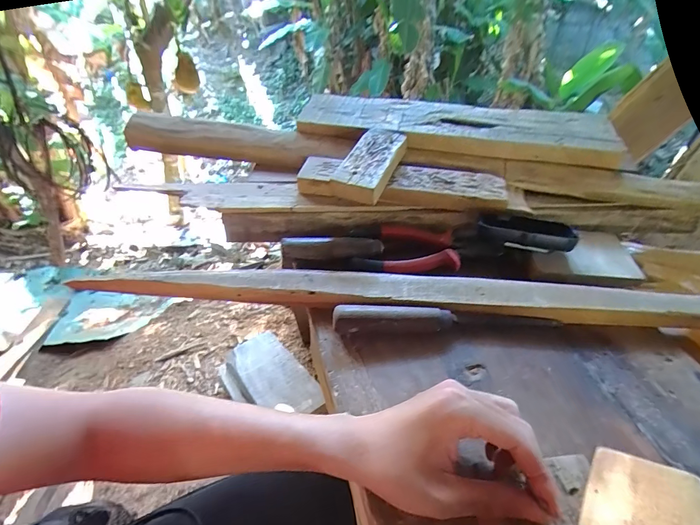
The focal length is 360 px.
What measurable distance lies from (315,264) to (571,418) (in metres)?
0.296

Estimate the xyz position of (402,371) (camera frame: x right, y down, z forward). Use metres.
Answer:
(0.051, 0.106, 0.350)

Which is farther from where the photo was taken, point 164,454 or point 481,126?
point 481,126

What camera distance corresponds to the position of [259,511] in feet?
1.383

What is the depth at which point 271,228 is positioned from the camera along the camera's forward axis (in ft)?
1.543

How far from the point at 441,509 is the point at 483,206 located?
343 millimetres

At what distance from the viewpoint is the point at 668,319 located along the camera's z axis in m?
0.375

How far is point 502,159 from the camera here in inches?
19.52

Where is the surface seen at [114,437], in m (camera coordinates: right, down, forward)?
(-0.201, 0.150, 0.308)

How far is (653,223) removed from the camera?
486 mm

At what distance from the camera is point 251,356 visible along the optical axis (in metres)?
1.201

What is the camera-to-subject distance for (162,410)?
31.8cm

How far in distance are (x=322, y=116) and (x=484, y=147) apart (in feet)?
0.829

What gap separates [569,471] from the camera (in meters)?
0.255

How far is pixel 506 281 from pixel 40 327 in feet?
4.186

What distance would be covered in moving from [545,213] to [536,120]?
6.26 inches

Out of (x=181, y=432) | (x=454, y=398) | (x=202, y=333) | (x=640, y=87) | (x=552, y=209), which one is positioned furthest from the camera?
(x=202, y=333)

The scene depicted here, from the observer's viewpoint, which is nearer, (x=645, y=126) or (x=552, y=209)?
(x=552, y=209)

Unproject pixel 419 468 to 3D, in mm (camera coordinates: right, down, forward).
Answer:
(45, 132, 232)

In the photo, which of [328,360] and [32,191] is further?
[32,191]

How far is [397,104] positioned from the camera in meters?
0.582

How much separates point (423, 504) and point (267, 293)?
0.250 m

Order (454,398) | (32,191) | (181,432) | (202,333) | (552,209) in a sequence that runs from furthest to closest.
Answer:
(32,191)
(202,333)
(552,209)
(181,432)
(454,398)
